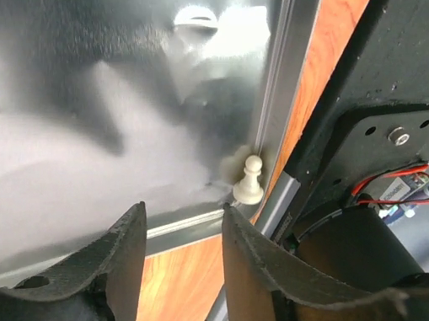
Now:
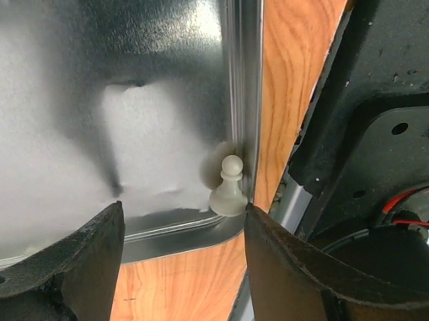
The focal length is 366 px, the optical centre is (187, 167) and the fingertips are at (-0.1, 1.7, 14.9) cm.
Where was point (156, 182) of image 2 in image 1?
[192, 181]
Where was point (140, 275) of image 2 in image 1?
[154, 267]
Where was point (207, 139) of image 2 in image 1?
[235, 144]
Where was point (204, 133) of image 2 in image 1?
[234, 140]
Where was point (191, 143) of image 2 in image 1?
[222, 148]
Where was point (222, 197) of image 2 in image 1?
[244, 188]
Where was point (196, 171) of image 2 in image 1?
[221, 170]
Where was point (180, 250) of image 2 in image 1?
[191, 241]
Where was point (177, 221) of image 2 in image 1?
[200, 213]
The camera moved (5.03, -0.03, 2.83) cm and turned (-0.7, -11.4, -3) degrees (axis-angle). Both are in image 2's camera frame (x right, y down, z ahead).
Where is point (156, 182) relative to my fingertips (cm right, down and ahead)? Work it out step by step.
In image 1: (192, 181)
Lens distortion: small
With the camera's turn undone = (192, 181) rotated by (0.7, 11.4, 3) degrees = (265, 179)
Parallax in x = 265 - 156 = 109 px
Pixels from centre = 265 - 187 = 78 px
Depth = (focal length * move right - pixels from centre * move ahead) / parallax = (366 * 5.03 - 78 * 2.83) / 109 = (1840.98 - 220.74) / 109 = 1620.24 / 109 = 14.9 cm
Right of the camera = (x - centre x) * depth / focal length = (156 - 187) * 14.9 / 366 = -1.3 cm
Down from the camera = (y - centre y) * depth / focal length = (182 - 167) * 14.9 / 366 = 0.6 cm
Offset = (right, down, depth) - fingertips = (-1.3, 0.6, 14.9) - (-0.1, 1.7, 14.9) = (-1.2, -1.1, 0.0) cm
If I closed now, would that point be between the fingertips? maybe
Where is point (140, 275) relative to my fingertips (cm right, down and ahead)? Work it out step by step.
In image 1: (154, 267)
Lens distortion: small
With the camera's turn undone = (154, 267) rotated by (0.7, 11.4, 3) degrees = (222, 262)
Parallax in x = 222 - 140 = 82 px
Pixels from centre = 222 - 187 = 35 px
Depth = (focal length * move right - pixels from centre * move ahead) / parallax = (366 * 5.03 - 35 * 2.83) / 82 = (1840.98 - 99.05) / 82 = 1741.93 / 82 = 21.2 cm
Right of the camera = (x - centre x) * depth / focal length = (140 - 187) * 21.2 / 366 = -2.7 cm
Down from the camera = (y - centre y) * depth / focal length = (275 - 167) * 21.2 / 366 = 6.3 cm
Offset = (right, down, depth) - fingertips = (-2.7, 6.3, 21.2) - (-0.1, 1.7, 14.9) = (-2.6, 4.6, 6.3) cm
If I closed now, would that point be between the fingertips? no
